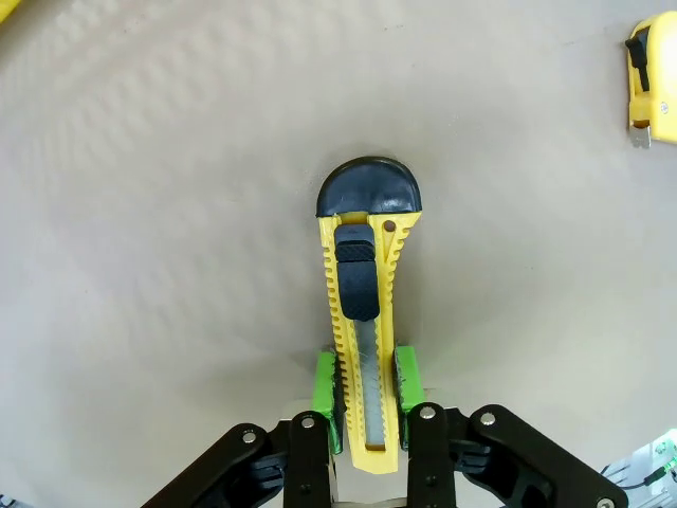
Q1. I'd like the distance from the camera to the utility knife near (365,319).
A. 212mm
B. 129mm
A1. B

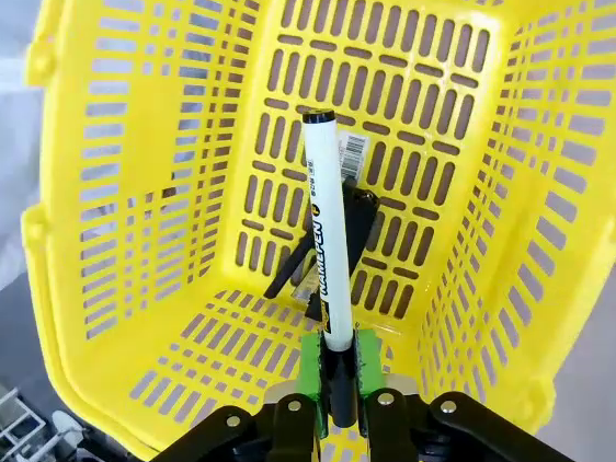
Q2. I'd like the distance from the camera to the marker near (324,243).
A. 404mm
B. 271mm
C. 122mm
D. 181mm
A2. C

